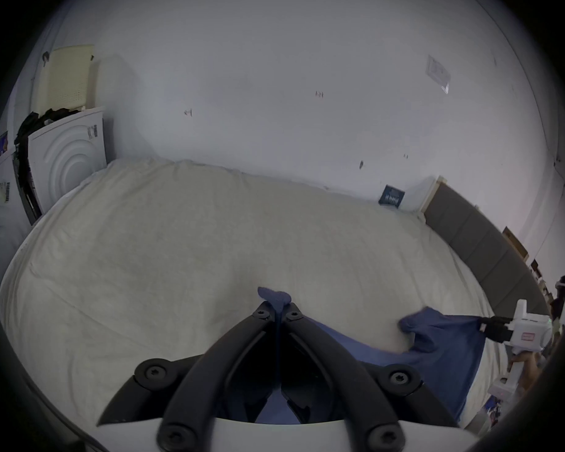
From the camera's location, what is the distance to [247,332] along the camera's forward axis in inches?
2.87

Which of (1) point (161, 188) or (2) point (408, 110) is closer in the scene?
(1) point (161, 188)

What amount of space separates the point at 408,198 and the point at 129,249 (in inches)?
56.82

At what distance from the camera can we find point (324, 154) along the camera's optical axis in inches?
34.13

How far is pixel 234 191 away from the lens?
641mm

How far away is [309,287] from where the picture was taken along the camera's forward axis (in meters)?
0.380

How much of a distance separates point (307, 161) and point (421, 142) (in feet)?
2.460

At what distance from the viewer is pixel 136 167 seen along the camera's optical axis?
0.624 meters

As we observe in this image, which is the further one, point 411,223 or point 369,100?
point 411,223

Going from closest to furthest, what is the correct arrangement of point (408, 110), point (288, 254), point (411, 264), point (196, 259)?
point (196, 259) < point (288, 254) < point (411, 264) < point (408, 110)

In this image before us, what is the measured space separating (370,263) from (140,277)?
0.613 m

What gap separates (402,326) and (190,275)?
514 millimetres

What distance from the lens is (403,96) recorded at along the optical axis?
0.630m

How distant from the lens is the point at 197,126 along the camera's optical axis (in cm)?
76.5

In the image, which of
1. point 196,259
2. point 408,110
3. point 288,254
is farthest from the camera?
point 408,110

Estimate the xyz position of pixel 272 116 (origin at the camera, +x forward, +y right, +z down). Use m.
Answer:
(0.753, -0.047, -0.539)

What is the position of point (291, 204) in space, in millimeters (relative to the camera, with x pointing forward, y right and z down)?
(669, 34, -82)

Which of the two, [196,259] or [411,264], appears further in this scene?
[411,264]

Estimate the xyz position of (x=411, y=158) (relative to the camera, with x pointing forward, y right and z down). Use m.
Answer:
(0.843, 0.796, -0.415)

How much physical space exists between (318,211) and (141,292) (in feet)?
2.037

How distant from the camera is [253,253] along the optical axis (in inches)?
16.64

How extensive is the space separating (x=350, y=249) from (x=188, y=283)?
18.31 inches

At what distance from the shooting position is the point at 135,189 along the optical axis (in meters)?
0.496
